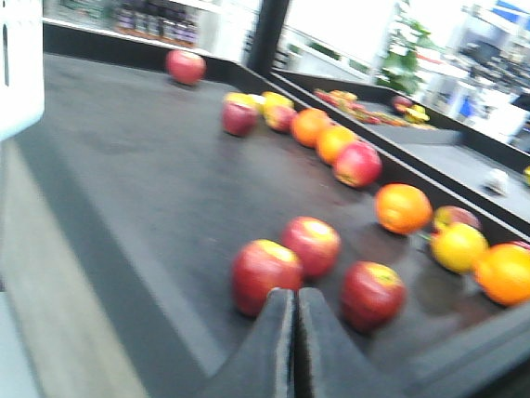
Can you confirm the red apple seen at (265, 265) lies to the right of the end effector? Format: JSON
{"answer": false}
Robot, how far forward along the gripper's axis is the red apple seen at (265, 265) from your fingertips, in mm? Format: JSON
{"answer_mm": 332}
